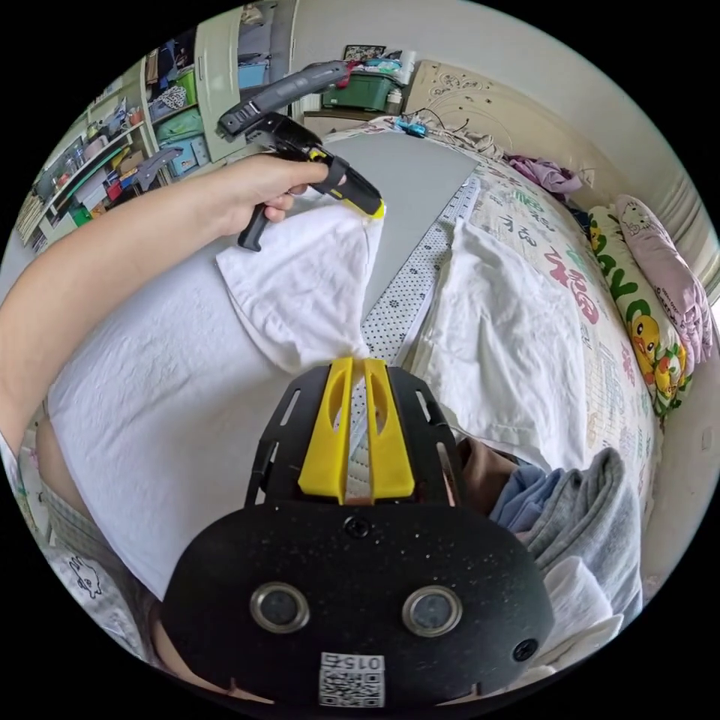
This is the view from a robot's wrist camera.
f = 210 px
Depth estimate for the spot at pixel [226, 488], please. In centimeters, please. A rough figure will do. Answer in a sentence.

From where the picture was taken, the spot at pixel [226, 488] is about 15 centimeters away.

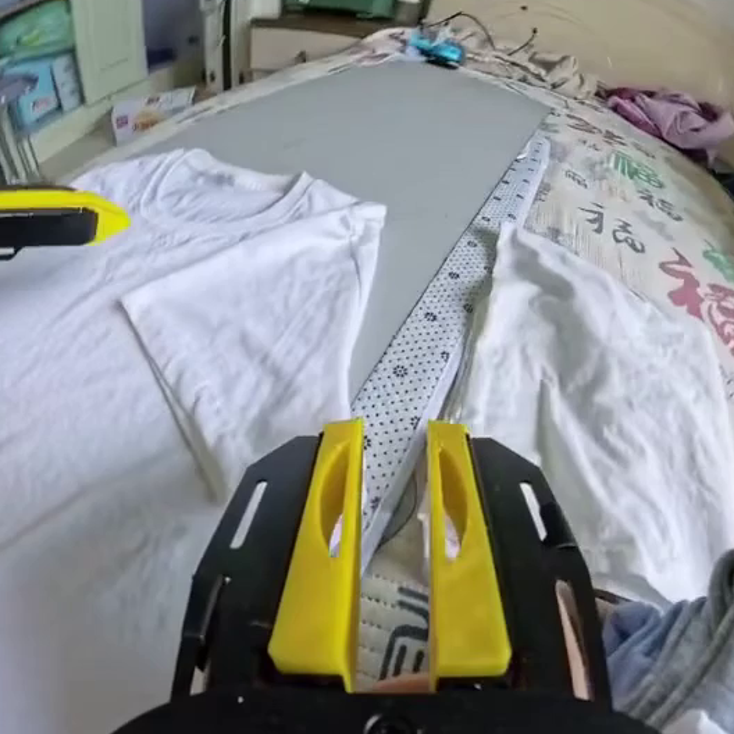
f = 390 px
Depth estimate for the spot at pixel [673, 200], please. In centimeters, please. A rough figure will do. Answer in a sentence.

From where the picture was taken, the spot at pixel [673, 200] is about 71 centimeters away.

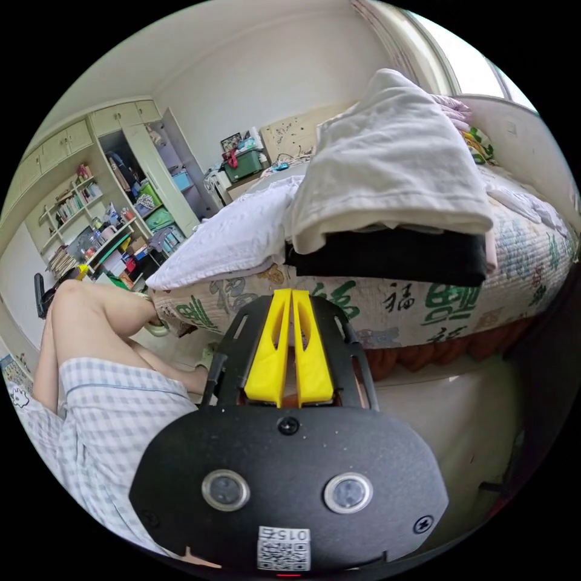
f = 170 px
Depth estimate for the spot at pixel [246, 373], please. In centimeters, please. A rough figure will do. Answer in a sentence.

From where the picture was taken, the spot at pixel [246, 373] is about 7 centimeters away.

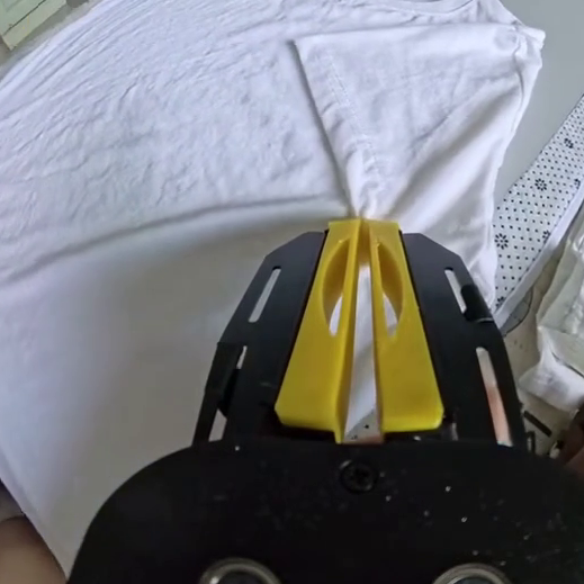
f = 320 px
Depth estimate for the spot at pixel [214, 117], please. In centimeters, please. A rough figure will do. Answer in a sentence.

From where the picture was taken, the spot at pixel [214, 117] is about 21 centimeters away.

